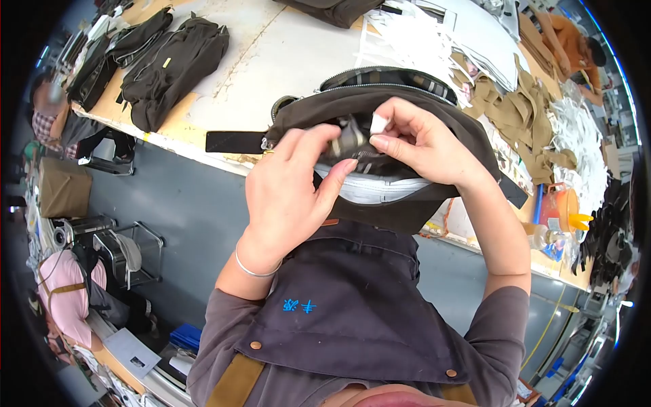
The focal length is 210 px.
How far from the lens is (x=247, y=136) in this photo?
181 millimetres

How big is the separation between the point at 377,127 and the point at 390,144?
0.077 ft

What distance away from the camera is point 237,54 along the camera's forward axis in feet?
1.16

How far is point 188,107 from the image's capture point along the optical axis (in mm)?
346

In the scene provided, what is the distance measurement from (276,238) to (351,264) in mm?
162

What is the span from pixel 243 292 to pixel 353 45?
1.672 ft

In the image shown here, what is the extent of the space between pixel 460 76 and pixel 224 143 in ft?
1.68

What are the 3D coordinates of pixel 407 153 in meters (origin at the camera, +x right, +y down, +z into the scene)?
(0.080, -0.047, 0.195)

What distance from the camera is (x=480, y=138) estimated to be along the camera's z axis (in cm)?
20.2

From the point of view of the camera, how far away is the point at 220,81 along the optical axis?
35.3 centimetres

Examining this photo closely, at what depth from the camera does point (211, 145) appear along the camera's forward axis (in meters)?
0.17

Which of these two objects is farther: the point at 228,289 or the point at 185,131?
the point at 185,131

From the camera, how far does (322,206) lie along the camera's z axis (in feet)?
0.63

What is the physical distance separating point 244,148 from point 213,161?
0.25 meters

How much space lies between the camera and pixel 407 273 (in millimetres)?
371

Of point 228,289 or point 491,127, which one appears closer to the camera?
point 228,289

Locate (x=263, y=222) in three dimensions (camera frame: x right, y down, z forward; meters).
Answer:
(-0.057, 0.020, 0.181)

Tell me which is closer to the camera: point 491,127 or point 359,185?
point 359,185

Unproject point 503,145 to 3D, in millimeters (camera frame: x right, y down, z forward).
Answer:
(439, -135, 373)

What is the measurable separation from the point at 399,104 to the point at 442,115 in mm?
56

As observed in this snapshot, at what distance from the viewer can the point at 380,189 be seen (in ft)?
0.84
